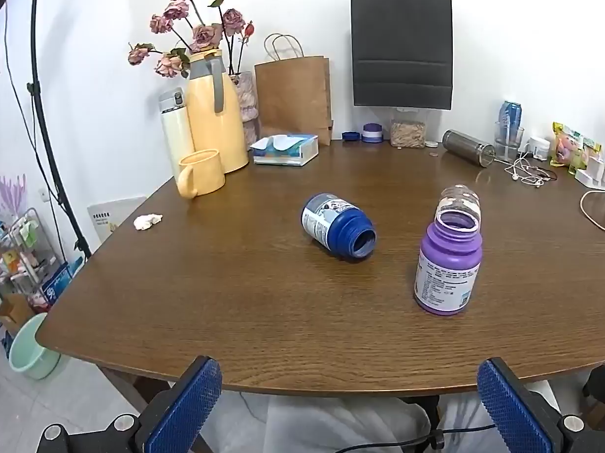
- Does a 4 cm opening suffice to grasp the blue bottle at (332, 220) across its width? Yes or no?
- no
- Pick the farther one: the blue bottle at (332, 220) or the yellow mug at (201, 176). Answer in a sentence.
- In terms of distance to the camera, between the blue bottle at (332, 220) and the yellow mug at (201, 176) the larger belongs to the yellow mug.
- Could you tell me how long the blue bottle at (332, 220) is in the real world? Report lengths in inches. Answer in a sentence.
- At its longest, the blue bottle at (332, 220) measures roughly 4.2 in.
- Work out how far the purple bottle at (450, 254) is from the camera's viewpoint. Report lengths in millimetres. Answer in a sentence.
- Looking through the camera, the purple bottle at (450, 254) is about 265 mm away.
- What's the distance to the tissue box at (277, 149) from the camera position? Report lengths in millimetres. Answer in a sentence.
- The range from the camera to the tissue box at (277, 149) is 619 mm.
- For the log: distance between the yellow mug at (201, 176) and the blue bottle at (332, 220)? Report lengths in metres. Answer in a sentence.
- The actual distance between the yellow mug at (201, 176) and the blue bottle at (332, 220) is close to 0.366 m.
